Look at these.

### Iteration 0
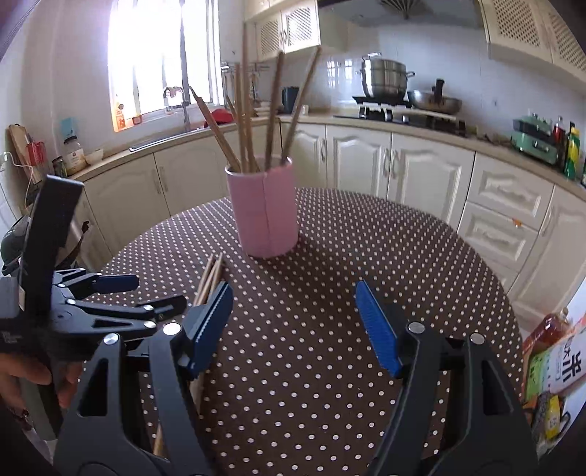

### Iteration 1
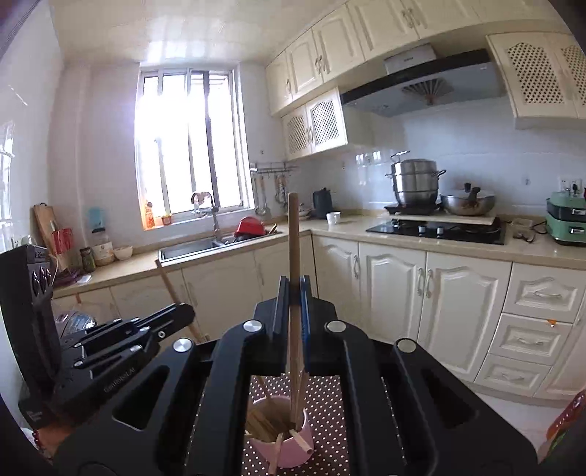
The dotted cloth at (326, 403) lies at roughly 12.0 inches from the camera.
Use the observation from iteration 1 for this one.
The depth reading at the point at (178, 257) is 44.3 inches.
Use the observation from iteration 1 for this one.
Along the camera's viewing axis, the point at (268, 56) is 65.3 inches out.
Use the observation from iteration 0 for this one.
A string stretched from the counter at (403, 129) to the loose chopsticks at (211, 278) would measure 38.6 inches.
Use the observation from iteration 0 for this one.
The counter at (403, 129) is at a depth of 33.9 inches.
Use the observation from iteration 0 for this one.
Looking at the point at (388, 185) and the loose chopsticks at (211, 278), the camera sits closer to the loose chopsticks at (211, 278).
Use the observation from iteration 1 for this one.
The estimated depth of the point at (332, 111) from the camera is 56.9 inches.
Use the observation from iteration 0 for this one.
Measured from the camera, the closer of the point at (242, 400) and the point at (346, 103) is the point at (242, 400).
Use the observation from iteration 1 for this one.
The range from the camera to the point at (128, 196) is 50.4 inches.
